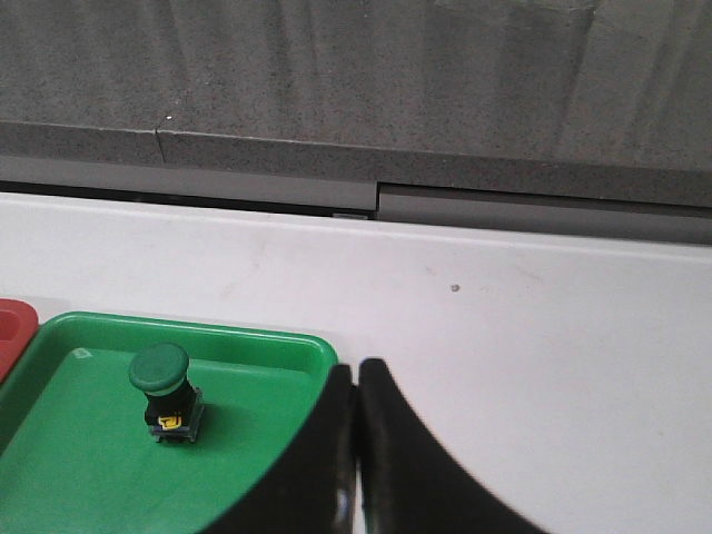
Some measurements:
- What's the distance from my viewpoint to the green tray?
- about 0.392 m
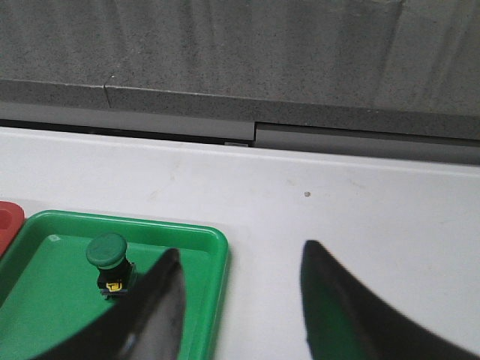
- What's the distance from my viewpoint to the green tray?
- about 0.406 m
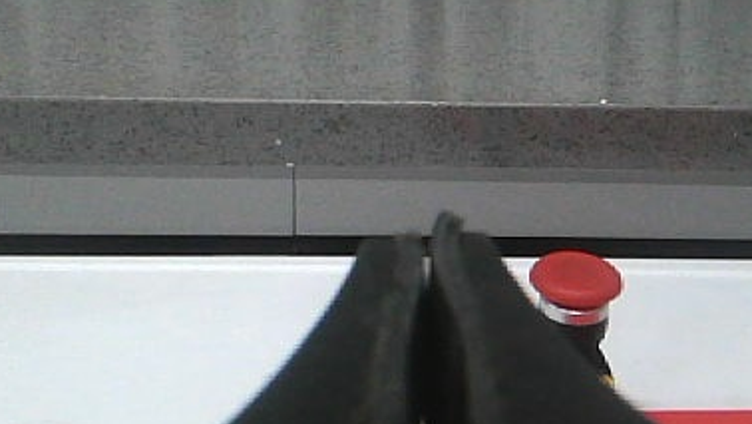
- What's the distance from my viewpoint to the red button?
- about 0.407 m
